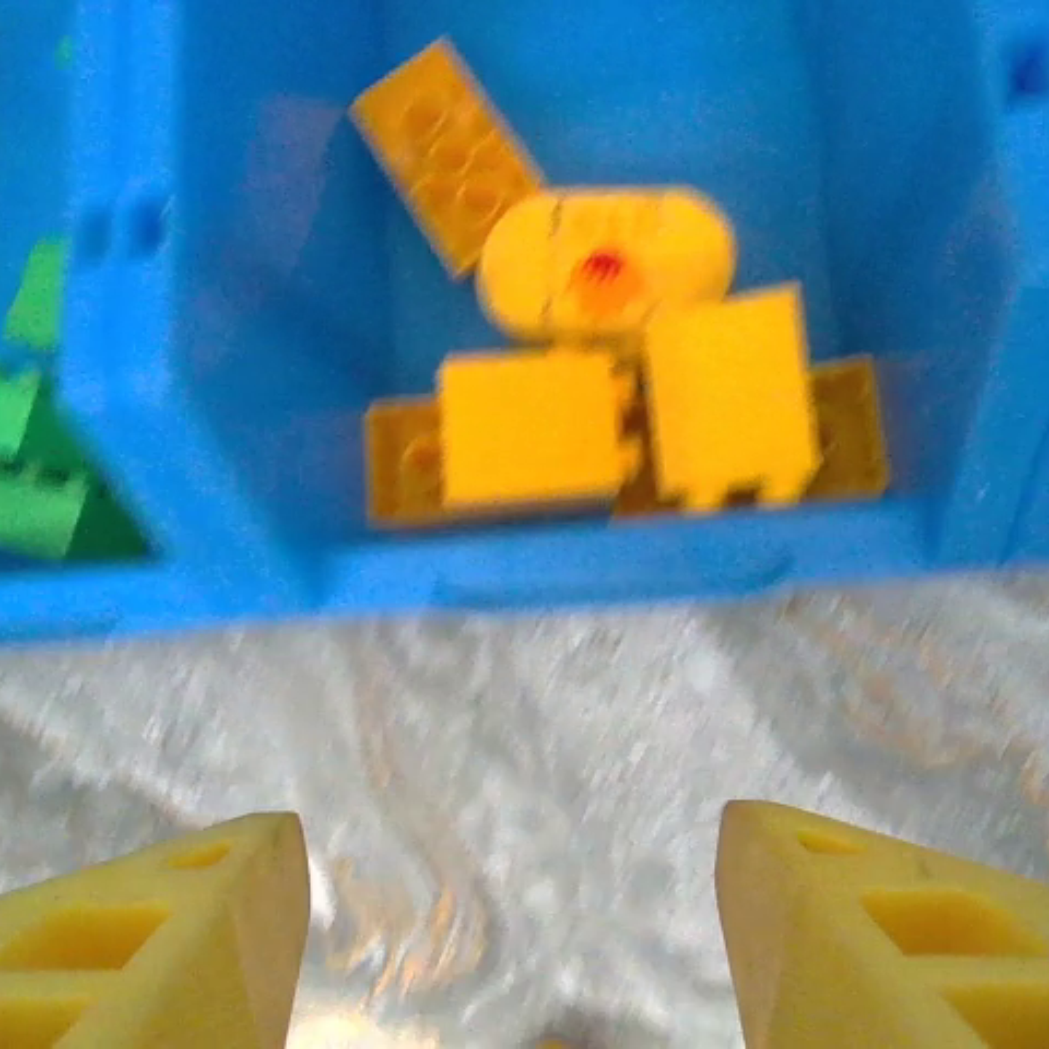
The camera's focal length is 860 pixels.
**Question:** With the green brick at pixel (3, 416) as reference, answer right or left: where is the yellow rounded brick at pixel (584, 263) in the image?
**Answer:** Right.

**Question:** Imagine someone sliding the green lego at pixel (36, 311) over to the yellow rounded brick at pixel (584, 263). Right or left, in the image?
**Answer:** Right.

